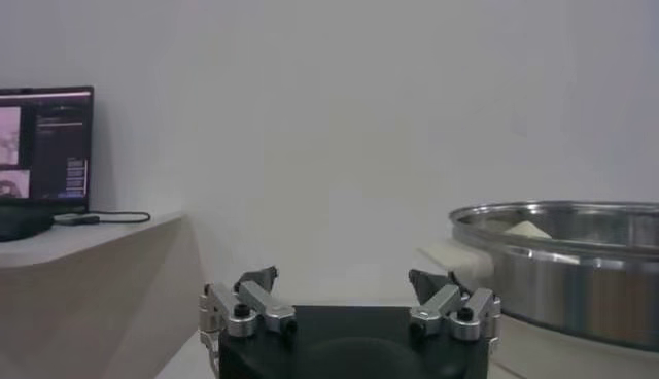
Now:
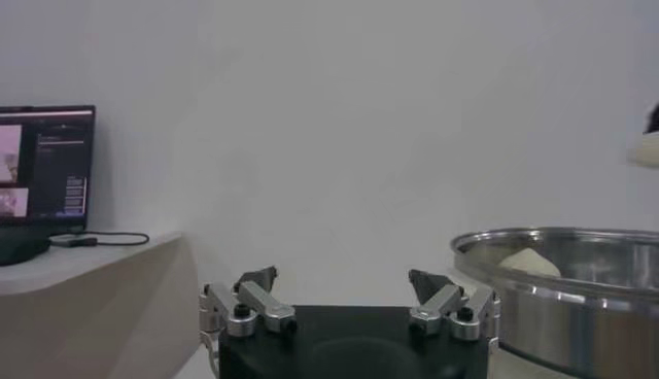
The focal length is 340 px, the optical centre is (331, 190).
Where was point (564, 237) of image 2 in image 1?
[561, 210]
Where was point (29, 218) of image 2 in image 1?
[31, 199]
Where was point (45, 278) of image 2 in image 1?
[50, 252]
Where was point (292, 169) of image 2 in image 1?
[292, 148]
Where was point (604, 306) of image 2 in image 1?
[598, 265]
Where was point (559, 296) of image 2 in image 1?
[555, 258]
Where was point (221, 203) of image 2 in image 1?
[222, 183]
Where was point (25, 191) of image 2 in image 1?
[26, 172]
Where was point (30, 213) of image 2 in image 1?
[32, 194]
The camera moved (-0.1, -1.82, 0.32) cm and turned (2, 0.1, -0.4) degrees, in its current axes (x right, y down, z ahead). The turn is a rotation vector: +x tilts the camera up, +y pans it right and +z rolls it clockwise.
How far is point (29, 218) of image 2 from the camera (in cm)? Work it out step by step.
Same point in image 1: (31, 199)
Lens distortion: small
Without the rotation = (31, 199) rotated by (-2, -0.1, 0.4) degrees = (29, 209)
Disparity in y = 209 - 218 = -9 px, too small to triangulate
Depth by eye ≈ 66.5 cm
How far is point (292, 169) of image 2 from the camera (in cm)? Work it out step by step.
Same point in image 1: (292, 148)
Lens distortion: small
Without the rotation = (292, 148) rotated by (-2, -0.1, 0.4) degrees = (292, 160)
Disparity in y = 160 - 169 = -9 px, too small to triangulate
Depth by eye ≈ 67.5 cm
